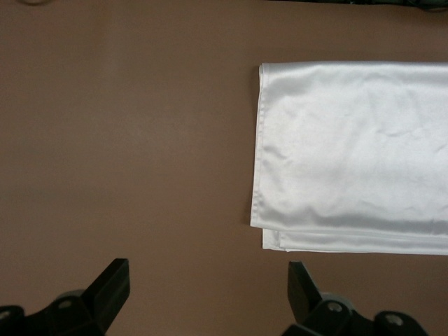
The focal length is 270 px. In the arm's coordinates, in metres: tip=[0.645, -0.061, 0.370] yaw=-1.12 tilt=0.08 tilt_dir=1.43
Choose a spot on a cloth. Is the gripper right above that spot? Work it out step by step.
Cloth: at (351, 175)
Spot straight below the gripper: (233, 194)
Gap right in the picture: about 0.225 m
Gap up in the picture: about 0.033 m
Picture right, in the arm's axes = (cos(yaw), sin(yaw)) = (cos(-1.12), sin(-1.12)) = (0.436, -0.900)
Picture up, in the arm's axes = (-sin(yaw), cos(yaw)) = (0.900, 0.436)
Move = gap right * picture right + gap up * picture up = 0.225 * (0.436, -0.900) + 0.033 * (0.900, 0.436) = (0.128, -0.188) m
Goal = tip + move = (0.645, -0.061) + (0.128, -0.188) = (0.773, -0.249) m
Length of the move = sqrt(0.128^2 + (-0.188)^2) = 0.227 m
Lined up (within 0.02 m)? 0.227 >= 0.02, so no
